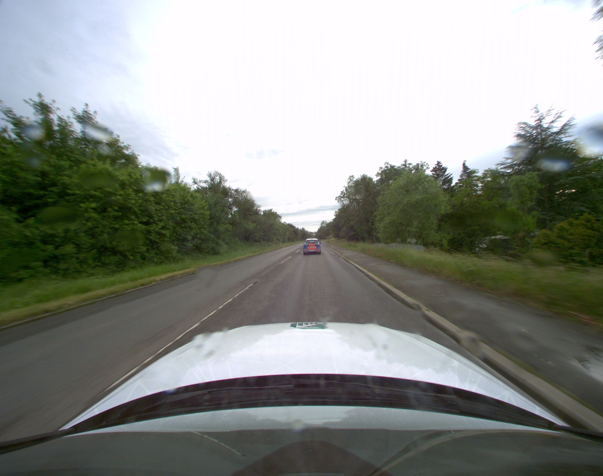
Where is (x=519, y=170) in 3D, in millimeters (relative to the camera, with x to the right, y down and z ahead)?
(19444, -5979, 20485)

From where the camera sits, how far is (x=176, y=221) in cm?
1783

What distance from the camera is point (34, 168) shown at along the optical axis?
12176 mm

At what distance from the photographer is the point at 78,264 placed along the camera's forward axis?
1010 centimetres

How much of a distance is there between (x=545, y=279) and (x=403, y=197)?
13154mm

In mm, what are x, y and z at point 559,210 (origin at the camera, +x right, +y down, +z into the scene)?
(21073, -2107, 18762)

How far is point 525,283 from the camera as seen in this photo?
4.91 meters

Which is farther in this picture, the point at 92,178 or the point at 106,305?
the point at 92,178

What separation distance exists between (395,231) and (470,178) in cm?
2098

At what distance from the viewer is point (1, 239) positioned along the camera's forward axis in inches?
319

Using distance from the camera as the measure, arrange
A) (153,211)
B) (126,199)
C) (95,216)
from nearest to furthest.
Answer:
(95,216)
(126,199)
(153,211)

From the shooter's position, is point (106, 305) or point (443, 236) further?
point (443, 236)

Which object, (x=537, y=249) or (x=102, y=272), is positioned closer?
(x=102, y=272)

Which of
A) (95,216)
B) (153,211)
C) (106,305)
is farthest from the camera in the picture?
(153,211)

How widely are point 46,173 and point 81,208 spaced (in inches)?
89.3

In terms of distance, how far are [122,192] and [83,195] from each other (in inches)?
159

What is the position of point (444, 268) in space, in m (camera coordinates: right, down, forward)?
(4.64, 1.06, 7.52)

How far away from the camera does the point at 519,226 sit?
17.2m

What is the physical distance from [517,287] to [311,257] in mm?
13962

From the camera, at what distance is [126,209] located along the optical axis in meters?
14.3

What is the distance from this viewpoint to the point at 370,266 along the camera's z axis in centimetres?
1079

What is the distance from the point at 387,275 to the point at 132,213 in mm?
14757

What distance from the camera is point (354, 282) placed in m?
7.59
